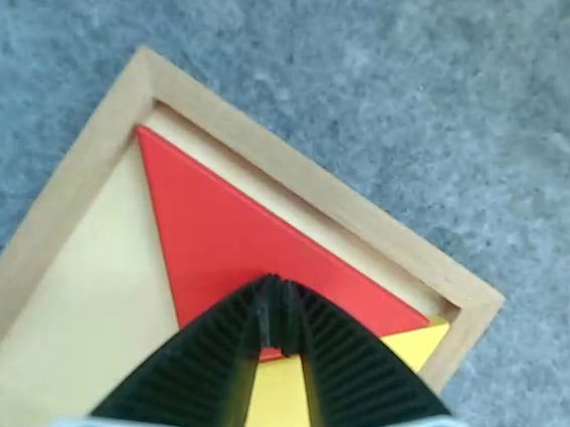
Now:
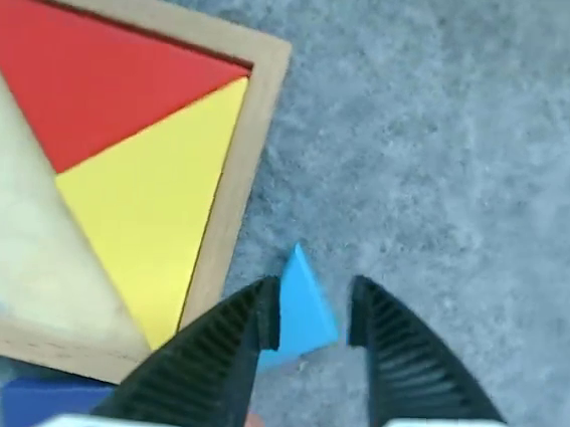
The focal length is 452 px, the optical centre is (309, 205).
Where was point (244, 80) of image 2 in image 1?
[446, 326]
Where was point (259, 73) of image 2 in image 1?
[463, 320]
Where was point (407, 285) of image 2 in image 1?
out of view
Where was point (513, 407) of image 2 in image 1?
out of view
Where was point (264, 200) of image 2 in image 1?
out of view
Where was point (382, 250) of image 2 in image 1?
out of view
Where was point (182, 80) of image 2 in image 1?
[379, 304]
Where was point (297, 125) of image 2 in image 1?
[470, 370]
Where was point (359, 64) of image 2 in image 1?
[558, 331]
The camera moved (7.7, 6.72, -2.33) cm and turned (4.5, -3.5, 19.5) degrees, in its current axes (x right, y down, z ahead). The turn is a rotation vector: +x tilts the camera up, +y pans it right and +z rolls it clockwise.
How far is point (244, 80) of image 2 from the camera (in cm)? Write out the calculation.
In image 1: (446, 326)
Lens distortion: small
With the camera's turn undone = (446, 326) rotated by (-4.5, 3.5, -19.5) degrees = (520, 307)
Disparity in x = 520 - 244 = 276 px
Pixels from centre = 520 - 309 = 211 px
Depth = (focal length * move right - pixels from centre * move ahead) / disparity = (452 * 7.7 - 211 * (-2.33)) / 276 = (3480.4 - (-491.63)) / 276 = 3972.03 / 276 = 14.4 cm
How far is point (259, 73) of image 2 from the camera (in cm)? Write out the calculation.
In image 1: (463, 320)
Lens distortion: small
With the camera's turn undone = (463, 320) rotated by (-4.5, 3.5, -19.5) degrees = (535, 295)
Disparity in x = 535 - 259 = 276 px
Pixels from centre = 535 - 309 = 226 px
Depth = (focal length * move right - pixels from centre * move ahead) / disparity = (452 * 7.7 - 226 * (-2.33)) / 276 = (3480.4 - (-526.58)) / 276 = 4006.98 / 276 = 14.5 cm
